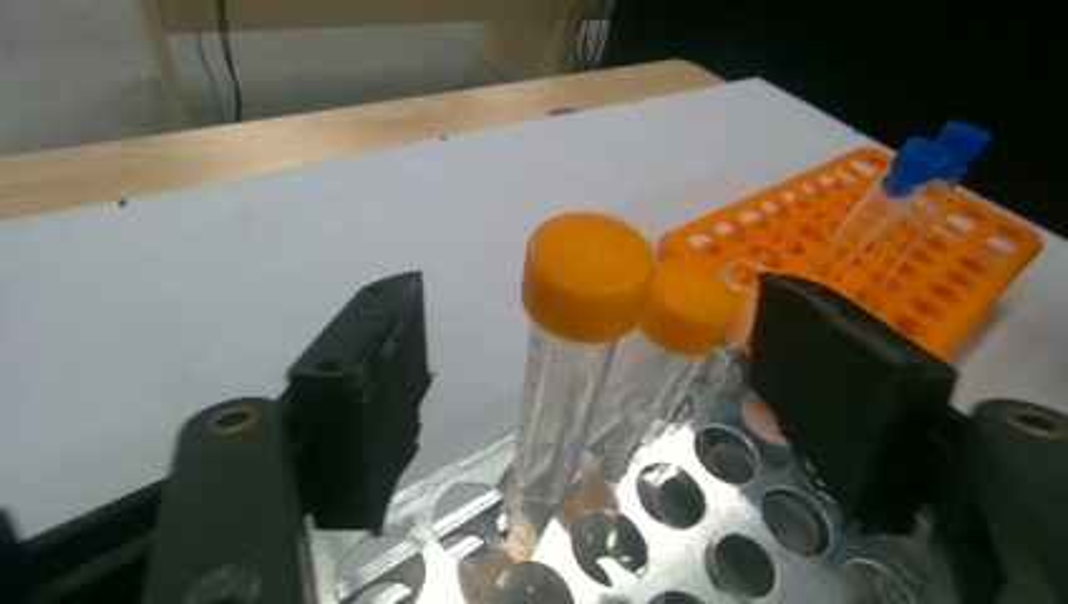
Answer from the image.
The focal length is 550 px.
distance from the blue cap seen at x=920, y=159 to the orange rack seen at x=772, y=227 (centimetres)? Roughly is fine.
It comes to 9 centimetres.
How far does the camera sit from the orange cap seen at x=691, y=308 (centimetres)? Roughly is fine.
It's roughly 11 centimetres from the lens.
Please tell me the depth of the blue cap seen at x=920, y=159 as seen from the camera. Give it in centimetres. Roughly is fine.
I'd estimate 20 centimetres.
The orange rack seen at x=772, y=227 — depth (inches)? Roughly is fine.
I'd estimate 12 inches.
